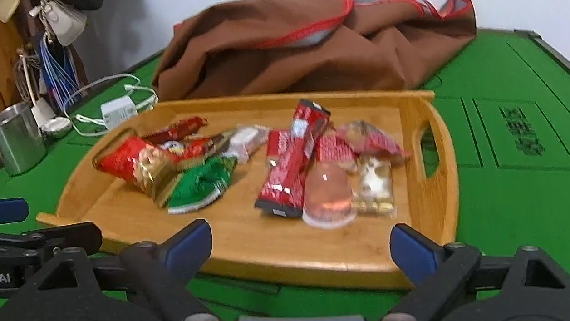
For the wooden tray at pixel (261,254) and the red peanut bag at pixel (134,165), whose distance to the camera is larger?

the red peanut bag

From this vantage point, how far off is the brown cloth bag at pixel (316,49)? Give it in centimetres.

39.5 cm

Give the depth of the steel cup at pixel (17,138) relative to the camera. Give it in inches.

15.0 in

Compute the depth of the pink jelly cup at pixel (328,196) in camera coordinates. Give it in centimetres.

23.9 cm

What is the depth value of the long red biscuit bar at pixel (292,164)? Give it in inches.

11.0 in

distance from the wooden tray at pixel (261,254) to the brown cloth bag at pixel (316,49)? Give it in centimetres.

26.8 cm

